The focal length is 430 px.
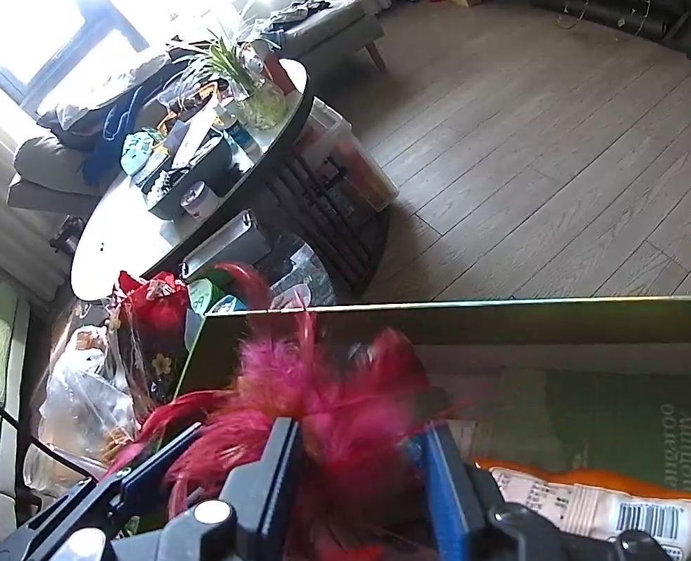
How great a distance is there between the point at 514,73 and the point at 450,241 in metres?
0.733

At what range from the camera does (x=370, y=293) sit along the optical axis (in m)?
0.995

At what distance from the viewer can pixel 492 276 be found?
86.7cm

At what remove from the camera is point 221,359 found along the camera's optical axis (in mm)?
228

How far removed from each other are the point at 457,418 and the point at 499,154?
3.377 feet

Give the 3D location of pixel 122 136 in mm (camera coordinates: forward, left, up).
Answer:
(1170, 700, 467)

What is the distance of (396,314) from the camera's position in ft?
0.565

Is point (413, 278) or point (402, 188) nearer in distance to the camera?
point (413, 278)

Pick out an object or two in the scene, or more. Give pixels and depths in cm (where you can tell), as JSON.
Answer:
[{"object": "feather toy", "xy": [318, 413]}, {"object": "orange snack packet", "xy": [604, 504], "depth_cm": 10.6}]

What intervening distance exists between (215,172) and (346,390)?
653 millimetres

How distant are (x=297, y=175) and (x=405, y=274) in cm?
34.2

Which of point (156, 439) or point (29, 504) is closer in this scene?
point (156, 439)

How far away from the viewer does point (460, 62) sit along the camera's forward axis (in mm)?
1418

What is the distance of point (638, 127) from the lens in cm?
87.6

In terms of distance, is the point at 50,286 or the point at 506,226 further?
the point at 50,286

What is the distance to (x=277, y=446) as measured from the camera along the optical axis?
0.099 m

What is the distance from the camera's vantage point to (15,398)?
141.4 centimetres

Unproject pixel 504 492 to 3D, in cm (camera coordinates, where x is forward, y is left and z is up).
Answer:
(12.6, -5.5, -7.2)
